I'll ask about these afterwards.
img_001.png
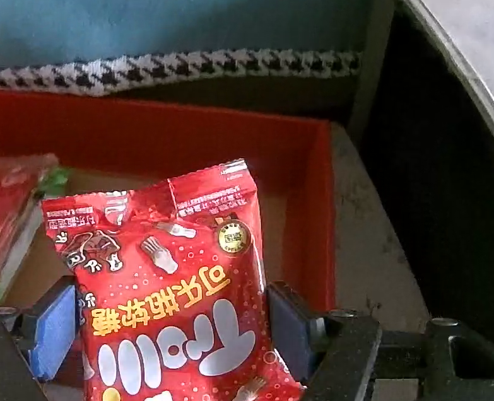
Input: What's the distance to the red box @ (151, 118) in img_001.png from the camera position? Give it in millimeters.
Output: approx. 317 mm
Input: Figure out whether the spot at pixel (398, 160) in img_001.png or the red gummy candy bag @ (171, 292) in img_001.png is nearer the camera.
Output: the red gummy candy bag @ (171, 292) in img_001.png
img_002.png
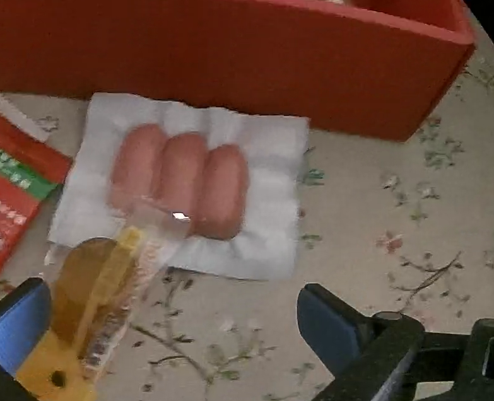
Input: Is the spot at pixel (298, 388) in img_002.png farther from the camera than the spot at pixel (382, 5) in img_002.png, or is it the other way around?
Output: the spot at pixel (382, 5) in img_002.png
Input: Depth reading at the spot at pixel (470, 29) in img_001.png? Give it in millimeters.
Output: approx. 227 mm
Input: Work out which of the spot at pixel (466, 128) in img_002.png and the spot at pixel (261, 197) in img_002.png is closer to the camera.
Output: the spot at pixel (261, 197) in img_002.png
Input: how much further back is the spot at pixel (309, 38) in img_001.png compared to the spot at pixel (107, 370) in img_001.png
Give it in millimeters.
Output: approx. 204 mm
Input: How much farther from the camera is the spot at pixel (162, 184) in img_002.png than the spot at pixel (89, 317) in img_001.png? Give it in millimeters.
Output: 46 mm
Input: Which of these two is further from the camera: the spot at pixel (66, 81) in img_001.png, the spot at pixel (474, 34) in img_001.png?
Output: the spot at pixel (66, 81) in img_001.png
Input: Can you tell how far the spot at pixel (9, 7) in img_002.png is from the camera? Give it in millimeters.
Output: approx. 142 mm
